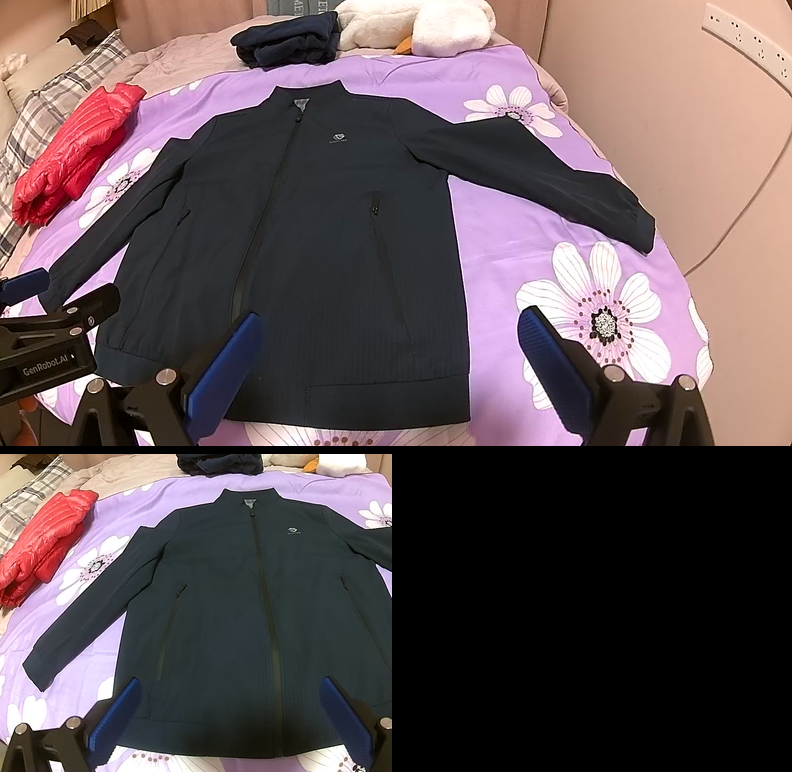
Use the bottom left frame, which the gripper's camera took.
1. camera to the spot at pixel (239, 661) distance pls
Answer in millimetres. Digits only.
300
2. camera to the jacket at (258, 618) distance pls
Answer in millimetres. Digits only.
337
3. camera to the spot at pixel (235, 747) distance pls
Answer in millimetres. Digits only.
234
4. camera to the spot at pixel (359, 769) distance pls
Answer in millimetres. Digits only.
166
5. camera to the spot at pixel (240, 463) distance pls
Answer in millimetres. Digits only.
600
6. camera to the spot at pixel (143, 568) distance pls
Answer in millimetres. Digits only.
458
